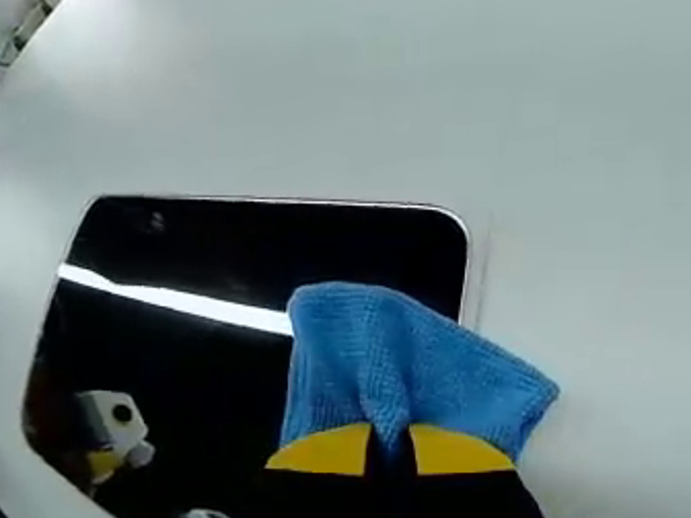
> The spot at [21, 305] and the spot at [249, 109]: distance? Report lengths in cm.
Approx. 20.7 cm
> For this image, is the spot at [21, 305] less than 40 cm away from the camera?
Yes
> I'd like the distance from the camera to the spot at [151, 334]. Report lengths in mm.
Approx. 180 mm
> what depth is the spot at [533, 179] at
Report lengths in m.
Approx. 0.153 m
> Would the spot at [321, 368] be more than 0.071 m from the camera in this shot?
Yes
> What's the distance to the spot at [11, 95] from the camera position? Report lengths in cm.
Approx. 46.5 cm
